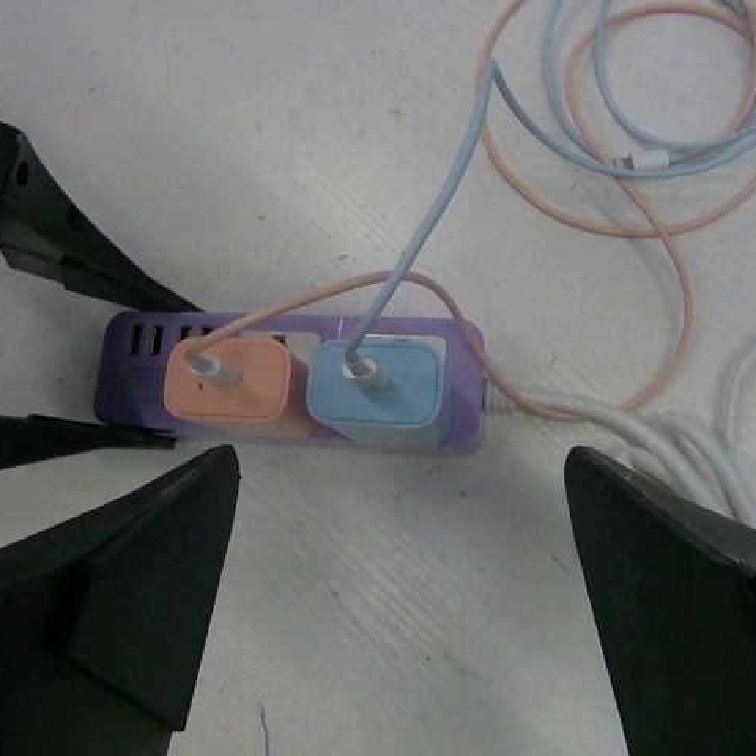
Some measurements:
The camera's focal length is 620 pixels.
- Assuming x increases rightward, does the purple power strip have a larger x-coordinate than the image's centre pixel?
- no
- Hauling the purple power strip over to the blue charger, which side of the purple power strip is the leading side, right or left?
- right
